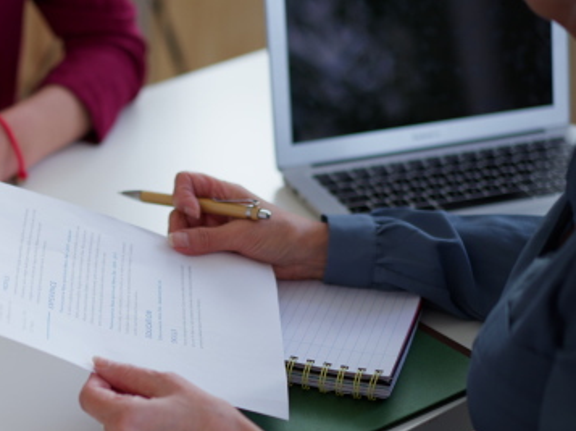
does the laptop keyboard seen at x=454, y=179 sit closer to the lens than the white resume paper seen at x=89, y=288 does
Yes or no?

no

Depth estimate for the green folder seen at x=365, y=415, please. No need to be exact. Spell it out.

one hundred twelve centimetres

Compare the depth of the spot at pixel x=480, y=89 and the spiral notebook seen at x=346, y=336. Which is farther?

the spot at pixel x=480, y=89

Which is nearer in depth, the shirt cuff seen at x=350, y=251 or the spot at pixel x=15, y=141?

the shirt cuff seen at x=350, y=251

